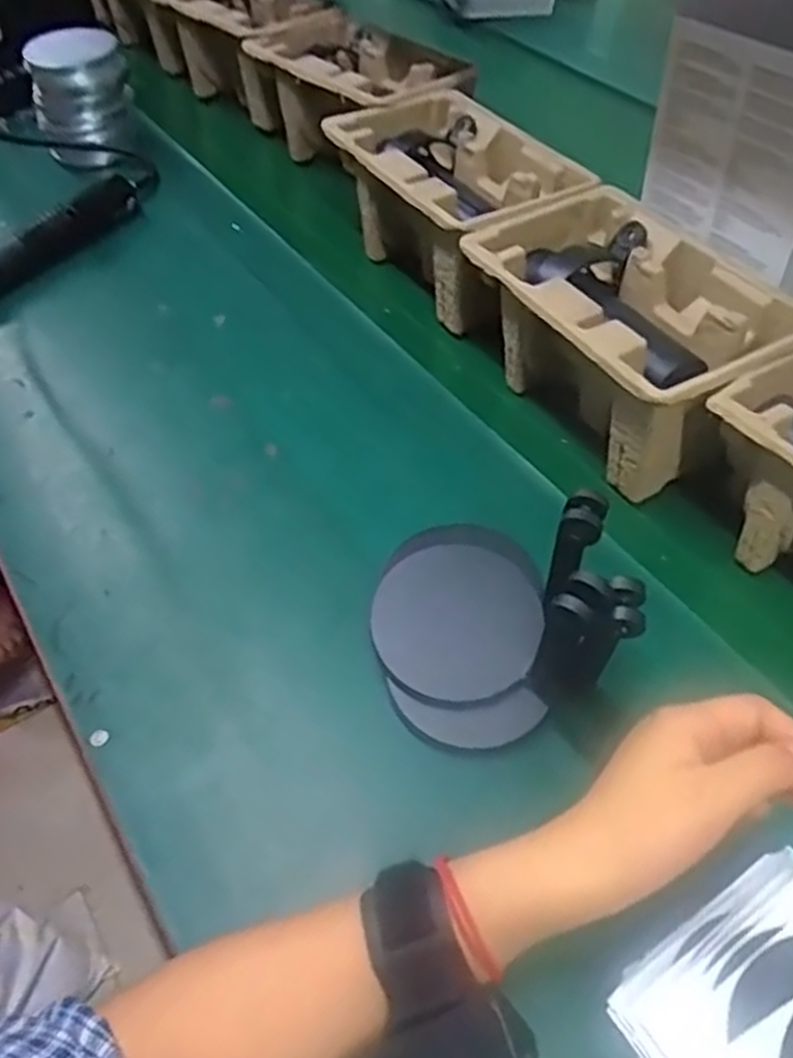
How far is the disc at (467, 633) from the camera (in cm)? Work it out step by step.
Edge pixels: (370, 623), (543, 623)
True span ≈ 10.1 cm
Apparent span = 543 − 370 = 173 px
Focal length ≈ 810 px
Distance = focal length × true span / apparent span = 810 × 10.1 / 173 = 47.3 cm
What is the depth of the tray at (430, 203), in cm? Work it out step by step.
Edge pixels: (322, 121), (597, 182)
True span ≈ 25.0 cm
Apparent span = √((597 − 322)² + (182 − 121)²) = 282 px
Distance = focal length × true span / apparent span = 810 × 25.0 / 282 = 71.8 cm
